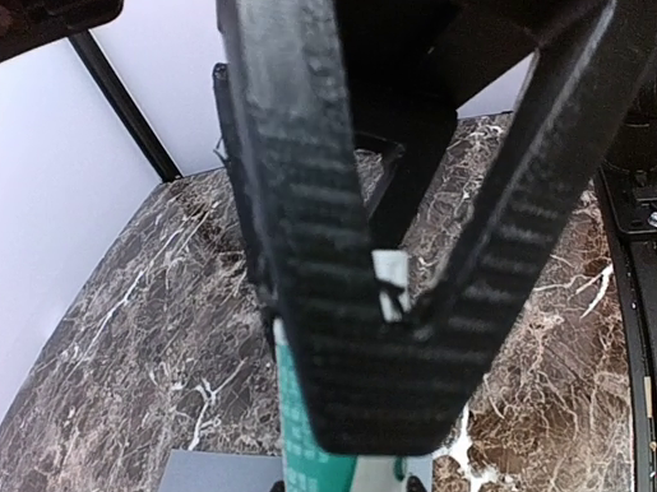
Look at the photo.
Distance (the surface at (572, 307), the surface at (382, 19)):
10.8 inches
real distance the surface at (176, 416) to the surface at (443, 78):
14.3 inches
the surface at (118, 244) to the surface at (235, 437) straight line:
18.7 inches
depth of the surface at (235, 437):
12.6 inches
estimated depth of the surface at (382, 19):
3.5 inches
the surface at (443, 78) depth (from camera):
4.1 inches
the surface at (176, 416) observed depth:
14.2 inches
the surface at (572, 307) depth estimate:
11.2 inches
